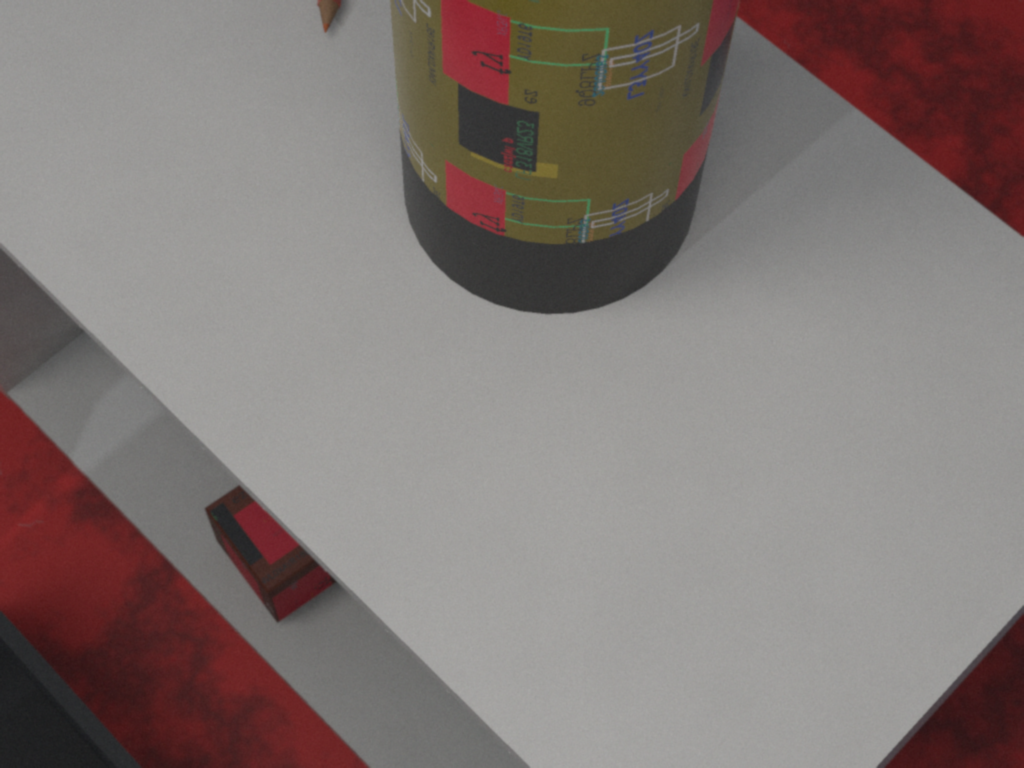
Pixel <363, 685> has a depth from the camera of 690 mm.
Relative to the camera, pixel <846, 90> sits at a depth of 827 mm.
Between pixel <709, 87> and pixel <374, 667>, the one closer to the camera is pixel <709, 87>.
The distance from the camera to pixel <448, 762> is 677 mm.
